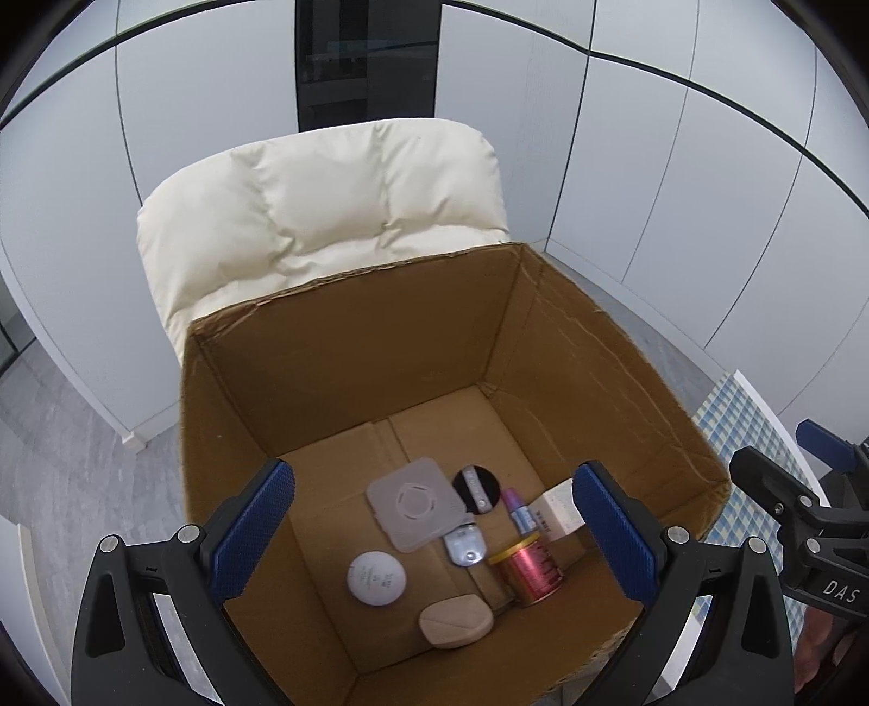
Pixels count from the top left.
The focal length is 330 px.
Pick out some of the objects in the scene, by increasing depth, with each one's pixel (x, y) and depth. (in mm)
beige oval object: [457, 622], 225 mm
pink cylindrical can: [528, 566], 253 mm
white round container: [375, 578], 266 mm
small white box: [555, 512], 290 mm
silver plastic device: [466, 547], 295 mm
black round object: [490, 486], 344 mm
cardboard box: [491, 357], 401 mm

